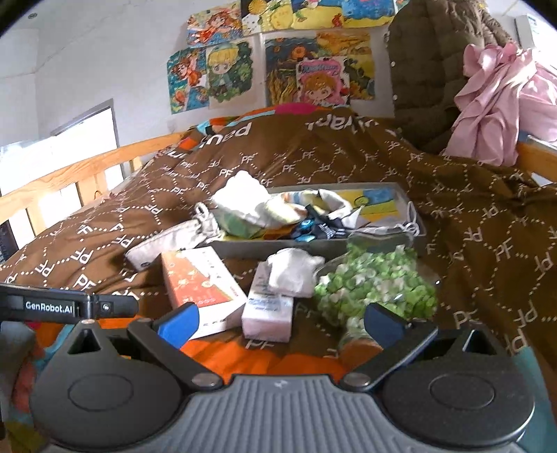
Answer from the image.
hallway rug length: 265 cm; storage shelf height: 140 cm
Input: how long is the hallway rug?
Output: 265 cm
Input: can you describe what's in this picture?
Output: a black gripper with blue tips reaches toward a patterned brown cloth holding a tray of odds and ends, some small boxes, white crumpled items and a green patterned bundle, with colorful posters on the wall behind.
Input: what depth is the point at pixel 167,244 at
Give it in m.
Output: 0.334
Input: If I drew a straight line from the white crumpled cloth at pixel 294,270 to the brown quilt at pixel 104,240, how long would it be, in m?
Output: 0.322
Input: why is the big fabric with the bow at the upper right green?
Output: it isn't green, that fabric is pink.
Input: Can you tell how far the brown quilt at pixel 104,240 is from the camera, in m?
Output: 0.363
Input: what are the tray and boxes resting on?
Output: they're on a brown patterned cloth.
